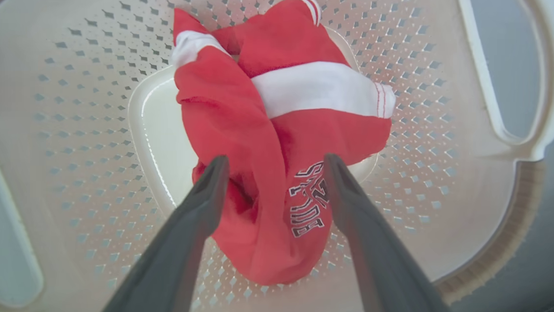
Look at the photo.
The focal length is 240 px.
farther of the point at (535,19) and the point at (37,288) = The point at (37,288).
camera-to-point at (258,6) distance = 7.5 in.
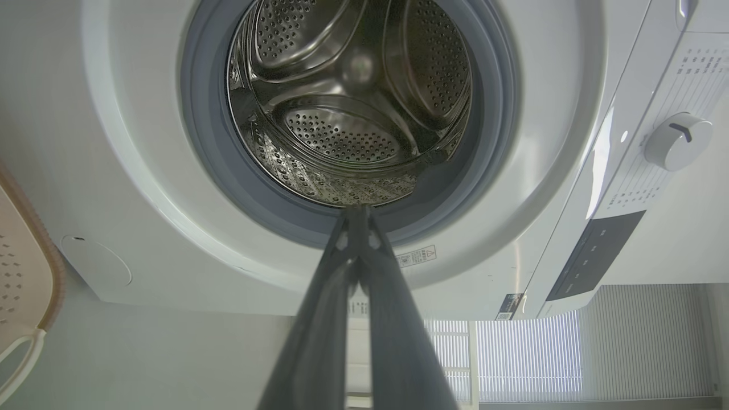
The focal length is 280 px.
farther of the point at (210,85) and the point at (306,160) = The point at (306,160).
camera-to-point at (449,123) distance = 26.2 in.
